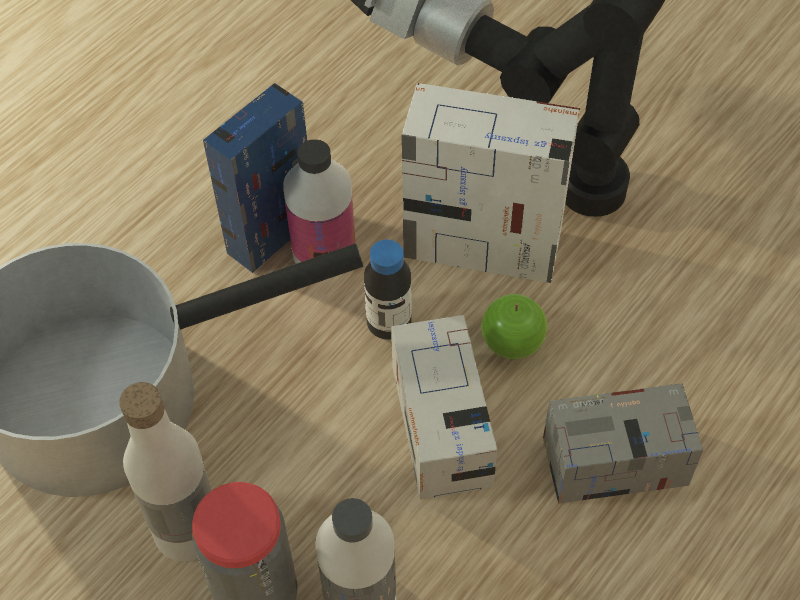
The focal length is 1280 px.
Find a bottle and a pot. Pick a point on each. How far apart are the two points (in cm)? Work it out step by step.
Bottle: pixel (318, 203), depth: about 117.7 cm
Pot: pixel (99, 348), depth: about 122.0 cm
Difference across the image: about 25.2 cm
Depth difference = 122.0 - 117.7 = 4.3 cm
Total distance = sqrt(difference across the image^2 + depth difference^2) = sqrt(25.2^2 + 4.3^2) = 25.6 cm
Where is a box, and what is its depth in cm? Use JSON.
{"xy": [255, 173], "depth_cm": 117.0}
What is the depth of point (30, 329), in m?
1.217
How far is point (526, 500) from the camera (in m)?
1.131
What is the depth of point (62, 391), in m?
1.194
